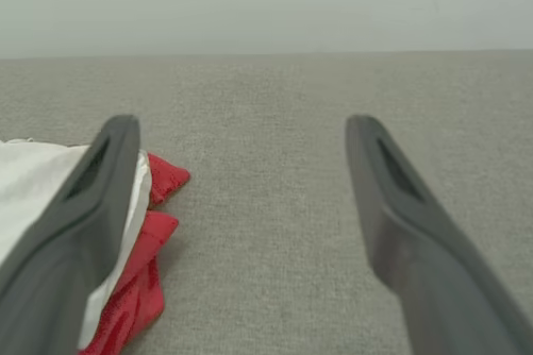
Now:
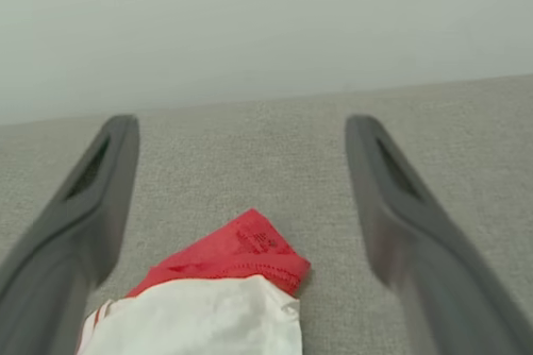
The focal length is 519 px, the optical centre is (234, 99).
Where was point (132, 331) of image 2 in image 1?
hidden
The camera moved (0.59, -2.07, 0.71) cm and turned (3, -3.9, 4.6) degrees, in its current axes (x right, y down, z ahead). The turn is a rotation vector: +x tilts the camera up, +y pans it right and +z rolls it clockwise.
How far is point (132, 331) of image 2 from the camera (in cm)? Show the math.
Match in image 1: hidden, so can't triangulate
Estimated depth: about 23.6 cm
